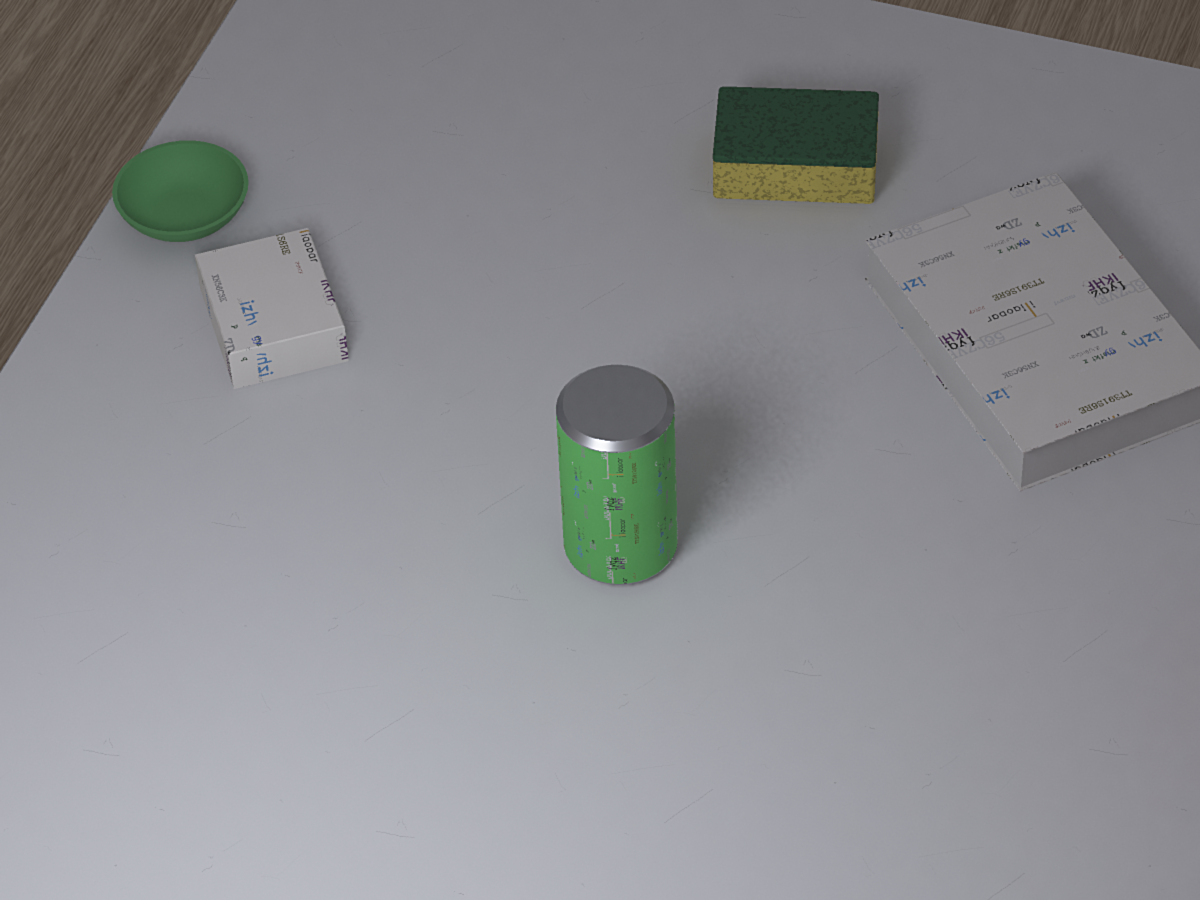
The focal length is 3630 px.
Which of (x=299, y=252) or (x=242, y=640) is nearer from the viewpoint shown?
(x=242, y=640)

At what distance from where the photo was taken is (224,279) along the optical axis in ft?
7.265

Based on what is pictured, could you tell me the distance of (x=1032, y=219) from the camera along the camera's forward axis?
222.3 centimetres

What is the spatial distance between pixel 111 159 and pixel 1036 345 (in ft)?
4.367

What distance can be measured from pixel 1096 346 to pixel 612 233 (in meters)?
0.322

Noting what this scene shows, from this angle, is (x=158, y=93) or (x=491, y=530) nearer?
(x=491, y=530)

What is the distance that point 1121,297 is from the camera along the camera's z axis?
2.176 m

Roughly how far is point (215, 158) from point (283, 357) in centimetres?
18.3

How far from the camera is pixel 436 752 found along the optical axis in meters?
2.006

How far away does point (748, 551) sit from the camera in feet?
6.880

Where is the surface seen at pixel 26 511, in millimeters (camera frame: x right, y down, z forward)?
(-338, 36, 2135)

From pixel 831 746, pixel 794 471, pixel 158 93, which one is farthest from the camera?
pixel 158 93

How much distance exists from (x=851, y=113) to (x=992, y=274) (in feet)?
0.532

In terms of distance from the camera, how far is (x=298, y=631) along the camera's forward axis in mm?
2067

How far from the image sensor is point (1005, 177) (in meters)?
2.298

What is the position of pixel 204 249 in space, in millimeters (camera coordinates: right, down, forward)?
(-248, -126, 2278)

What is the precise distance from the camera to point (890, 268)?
2.199m
